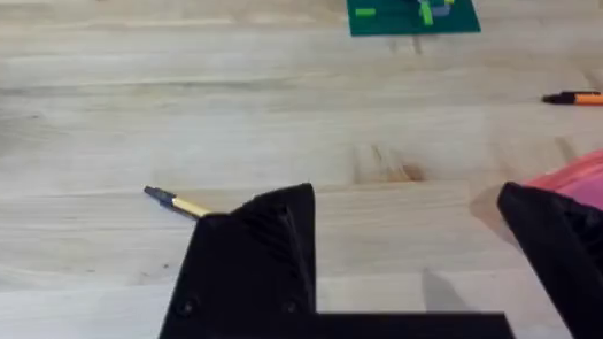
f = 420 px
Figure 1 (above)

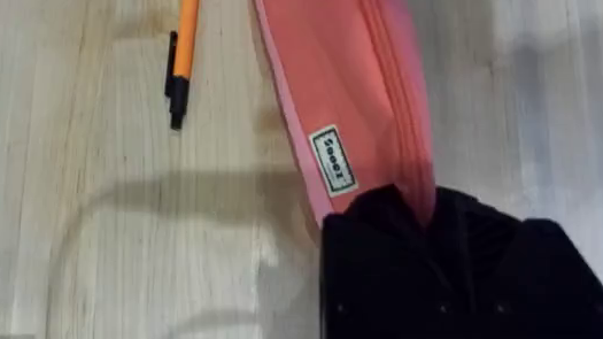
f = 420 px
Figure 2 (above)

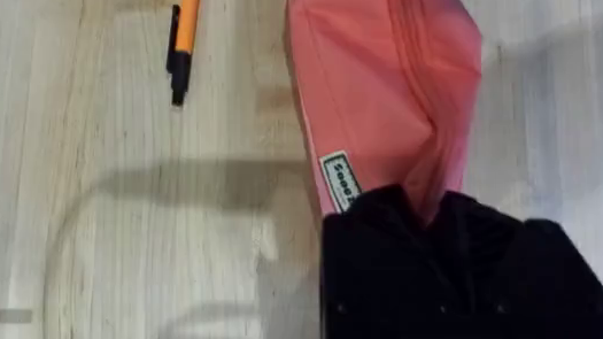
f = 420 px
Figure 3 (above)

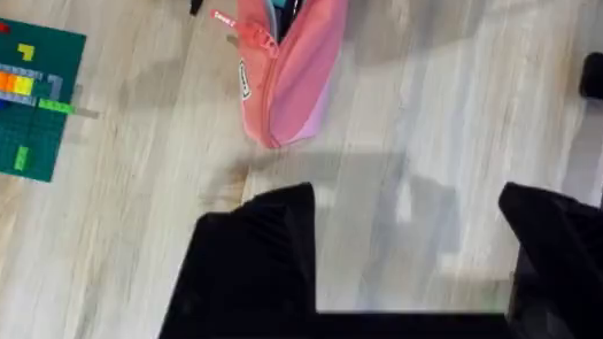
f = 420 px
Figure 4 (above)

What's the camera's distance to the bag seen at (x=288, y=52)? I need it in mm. 350
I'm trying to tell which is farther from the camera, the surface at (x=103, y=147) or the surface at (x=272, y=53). surface at (x=103, y=147)
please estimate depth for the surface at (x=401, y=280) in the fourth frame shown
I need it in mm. 423
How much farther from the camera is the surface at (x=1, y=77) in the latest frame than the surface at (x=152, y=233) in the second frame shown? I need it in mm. 132
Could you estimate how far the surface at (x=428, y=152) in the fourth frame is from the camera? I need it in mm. 428
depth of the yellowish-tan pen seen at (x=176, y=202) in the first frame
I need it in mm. 403
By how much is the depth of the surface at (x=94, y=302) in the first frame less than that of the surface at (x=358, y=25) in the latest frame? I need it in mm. 66
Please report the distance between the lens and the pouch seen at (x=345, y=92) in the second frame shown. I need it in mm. 201
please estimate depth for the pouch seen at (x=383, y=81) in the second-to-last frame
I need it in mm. 208
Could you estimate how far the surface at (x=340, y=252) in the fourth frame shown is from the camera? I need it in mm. 427
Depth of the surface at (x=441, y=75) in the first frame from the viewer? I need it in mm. 476
